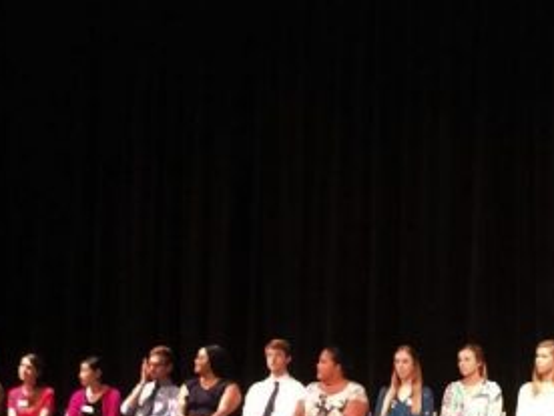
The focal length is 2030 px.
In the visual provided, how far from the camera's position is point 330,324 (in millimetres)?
10298

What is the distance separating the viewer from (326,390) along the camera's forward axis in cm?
952

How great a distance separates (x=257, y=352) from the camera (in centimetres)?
1047

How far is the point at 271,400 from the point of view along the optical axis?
9621 millimetres

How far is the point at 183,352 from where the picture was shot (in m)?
10.6

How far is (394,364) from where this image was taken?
979 centimetres

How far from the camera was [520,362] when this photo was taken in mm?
9858
